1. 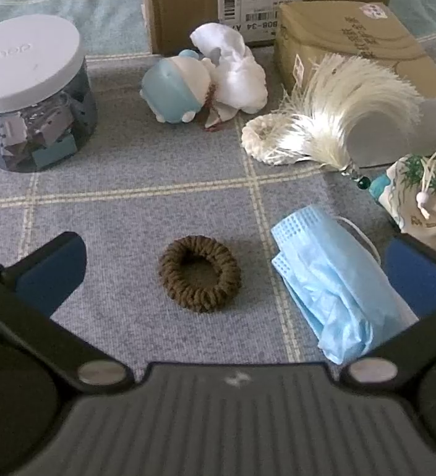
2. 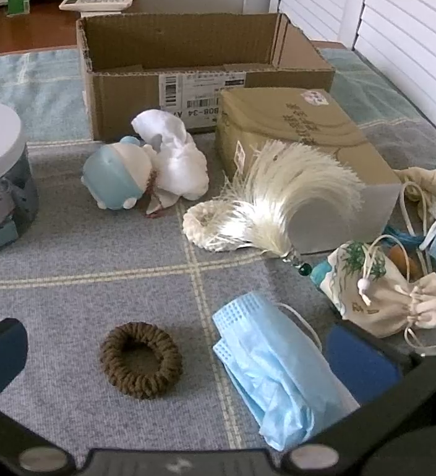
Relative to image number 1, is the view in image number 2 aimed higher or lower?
higher
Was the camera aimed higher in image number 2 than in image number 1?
yes
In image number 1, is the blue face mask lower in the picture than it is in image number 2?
no
